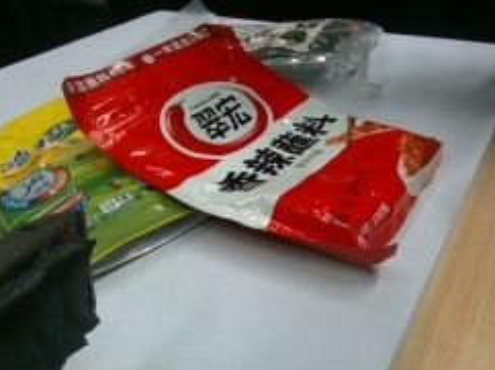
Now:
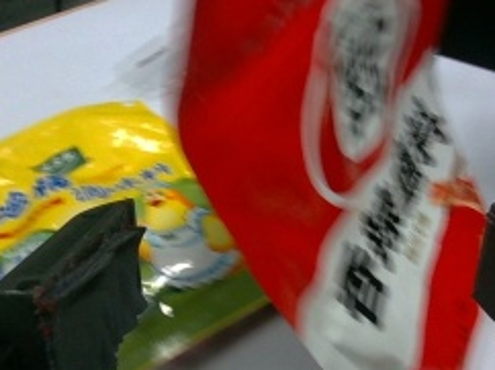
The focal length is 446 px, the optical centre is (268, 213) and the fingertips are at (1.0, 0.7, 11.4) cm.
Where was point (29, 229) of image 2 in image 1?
[31, 169]
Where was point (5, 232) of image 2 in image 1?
[12, 174]
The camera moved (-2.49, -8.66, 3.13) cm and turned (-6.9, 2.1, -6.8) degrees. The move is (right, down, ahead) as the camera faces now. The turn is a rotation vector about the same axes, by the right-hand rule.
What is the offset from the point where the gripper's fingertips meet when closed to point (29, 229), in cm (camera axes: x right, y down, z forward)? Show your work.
In image 1: (31, 169)
Lens distortion: small
Without the rotation = (31, 169) rotated by (6.9, -2.1, 6.8) degrees = (14, 82)
Parallax in y = 82 - 229 = -147 px
Pixels from centre = 82 - 213 = -131 px
Depth = (focal length * move down - pixels from centre * move ahead) / parallax = (446 * (-8.66) - (-131) * 3.13) / (-147) = (-3862.36 - (-410.03)) / (-147) = -3452.33 / (-147) = 23.5 cm
Right of the camera = (x - centre x) * depth / focal length = (29 - 268) * 23.5 / 446 = -12.6 cm
Down from the camera = (y - centre y) * depth / focal length = (229 - 213) * 23.5 / 446 = 0.8 cm
From the fingertips = (right, down, depth) - fingertips = (-12.6, 0.8, 23.5) - (1.0, 0.7, 11.4) = (-13.6, 0.1, 12.1) cm
Between the fingers? no
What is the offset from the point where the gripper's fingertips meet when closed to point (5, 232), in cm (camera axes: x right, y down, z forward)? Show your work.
In image 1: (12, 174)
Lens distortion: small
Without the rotation = (12, 174) rotated by (6.9, -2.1, 6.8) degrees = (-6, 85)
Parallax in y = 85 - 232 = -147 px
Pixels from centre = 85 - 213 = -128 px
Depth = (focal length * move down - pixels from centre * move ahead) / parallax = (446 * (-8.66) - (-128) * 3.13) / (-147) = (-3862.36 - (-400.64)) / (-147) = -3461.72 / (-147) = 23.5 cm
Right of the camera = (x - centre x) * depth / focal length = (5 - 268) * 23.5 / 446 = -13.9 cm
Down from the camera = (y - centre y) * depth / focal length = (232 - 213) * 23.5 / 446 = 1.0 cm
From the fingertips = (right, down, depth) - fingertips = (-13.9, 1.0, 23.5) - (1.0, 0.7, 11.4) = (-14.9, 0.3, 12.1) cm
Between the fingers? no
